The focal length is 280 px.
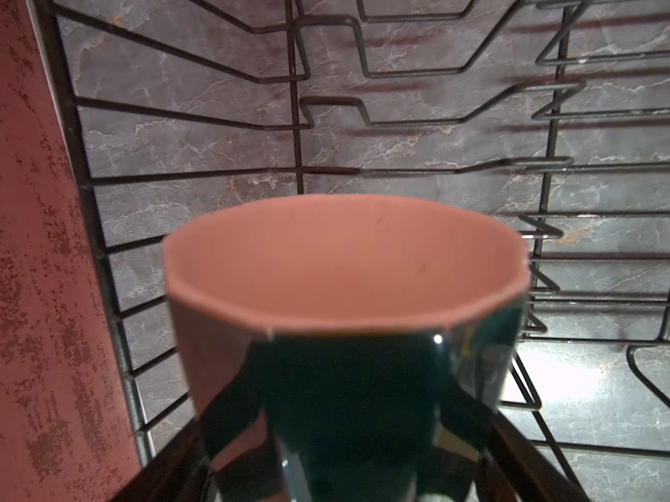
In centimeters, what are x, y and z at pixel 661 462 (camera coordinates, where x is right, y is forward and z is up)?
(25.4, 21.0, -15.4)

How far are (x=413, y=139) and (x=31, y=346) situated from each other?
0.351 m

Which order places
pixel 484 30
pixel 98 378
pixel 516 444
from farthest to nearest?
pixel 98 378
pixel 484 30
pixel 516 444

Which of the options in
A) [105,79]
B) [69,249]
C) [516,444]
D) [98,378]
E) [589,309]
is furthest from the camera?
[98,378]

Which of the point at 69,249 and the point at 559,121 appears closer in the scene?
the point at 559,121

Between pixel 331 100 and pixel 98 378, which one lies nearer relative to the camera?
pixel 331 100

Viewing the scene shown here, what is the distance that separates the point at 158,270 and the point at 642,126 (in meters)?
0.352

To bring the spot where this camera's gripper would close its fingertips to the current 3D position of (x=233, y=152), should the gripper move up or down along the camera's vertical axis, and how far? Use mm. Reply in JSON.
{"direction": "up", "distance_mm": 117}

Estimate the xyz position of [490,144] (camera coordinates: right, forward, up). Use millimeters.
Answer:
(100, 178, 65)

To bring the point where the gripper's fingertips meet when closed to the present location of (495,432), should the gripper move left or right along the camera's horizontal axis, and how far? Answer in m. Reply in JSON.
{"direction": "right", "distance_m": 0.040}

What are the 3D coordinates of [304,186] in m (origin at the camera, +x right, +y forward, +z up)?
(-0.022, 0.203, 0.043)

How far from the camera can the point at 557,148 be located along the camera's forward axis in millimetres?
172

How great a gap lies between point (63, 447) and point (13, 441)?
45mm

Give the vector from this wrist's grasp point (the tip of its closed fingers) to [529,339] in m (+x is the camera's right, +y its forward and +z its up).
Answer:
(0.140, 0.107, -0.012)

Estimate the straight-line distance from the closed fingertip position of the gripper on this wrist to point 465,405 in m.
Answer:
0.051

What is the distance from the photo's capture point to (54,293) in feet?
0.883

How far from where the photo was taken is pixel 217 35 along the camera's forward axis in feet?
0.625

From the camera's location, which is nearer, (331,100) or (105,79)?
(331,100)

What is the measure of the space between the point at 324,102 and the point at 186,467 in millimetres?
188

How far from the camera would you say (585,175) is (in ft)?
0.567

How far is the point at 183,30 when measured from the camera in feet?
0.635

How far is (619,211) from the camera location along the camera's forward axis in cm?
17.4

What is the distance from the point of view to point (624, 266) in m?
0.181

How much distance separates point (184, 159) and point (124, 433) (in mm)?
314

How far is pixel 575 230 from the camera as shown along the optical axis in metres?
0.180

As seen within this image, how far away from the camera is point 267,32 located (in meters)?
0.185

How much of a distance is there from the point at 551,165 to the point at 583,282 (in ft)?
0.260
